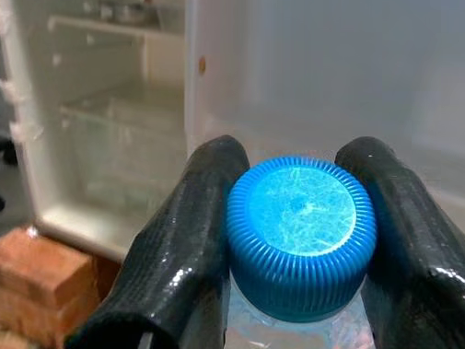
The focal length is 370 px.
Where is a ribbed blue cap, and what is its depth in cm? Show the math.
Position in the image: (302, 231)
Edge pixels: (295, 157), (309, 320)
Apparent size = √((309 - 295)² + (320 - 157)²) = 164 px
Physical size ≈ 3.1 cm
Depth = focal length × physical size / apparent size = 370 × 3.1 / 164 = 7.0 cm
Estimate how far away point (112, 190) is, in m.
0.793
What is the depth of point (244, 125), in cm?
36.2
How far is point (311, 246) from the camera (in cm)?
6.4
